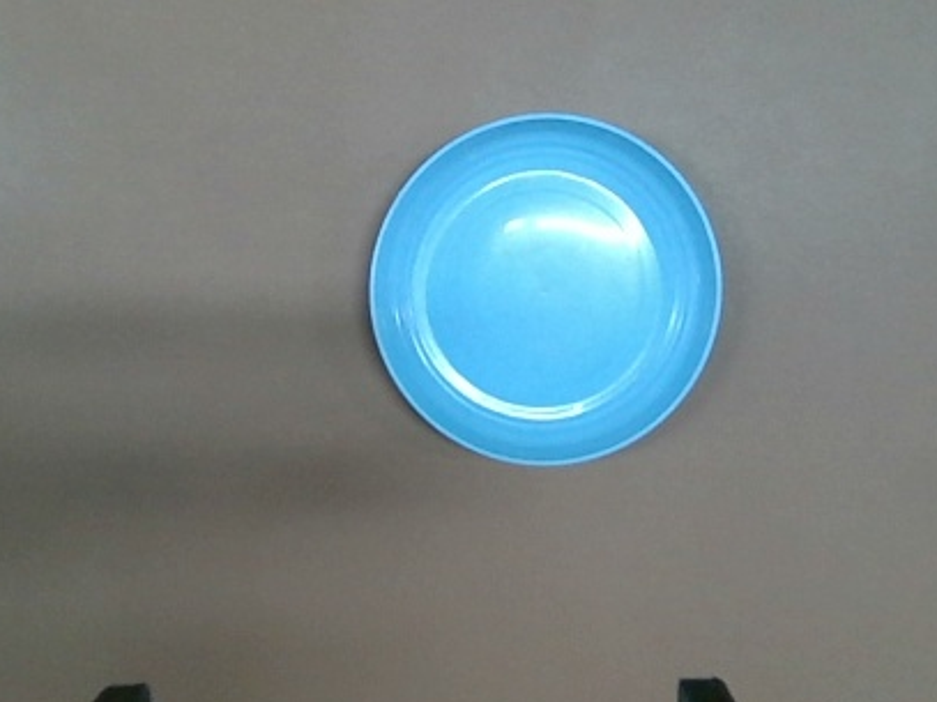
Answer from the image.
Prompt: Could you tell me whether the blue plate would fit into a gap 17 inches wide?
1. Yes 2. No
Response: 1

